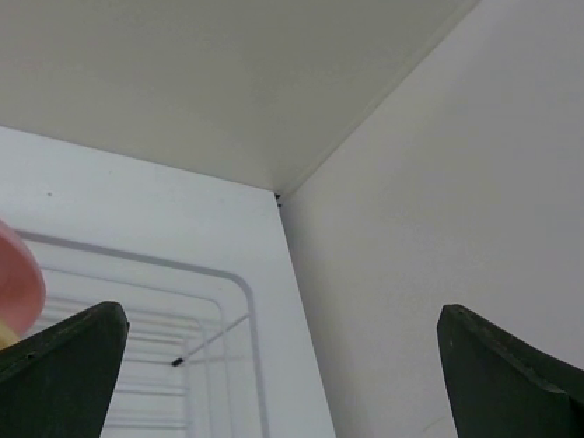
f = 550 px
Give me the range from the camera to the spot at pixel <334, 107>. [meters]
0.639 meters
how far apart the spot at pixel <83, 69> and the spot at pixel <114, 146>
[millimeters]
107 millimeters
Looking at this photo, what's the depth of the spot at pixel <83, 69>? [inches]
20.5 inches
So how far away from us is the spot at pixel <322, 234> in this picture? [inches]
27.1 inches
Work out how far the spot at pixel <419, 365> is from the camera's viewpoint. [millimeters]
536 millimeters
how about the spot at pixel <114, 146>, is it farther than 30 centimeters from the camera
Yes
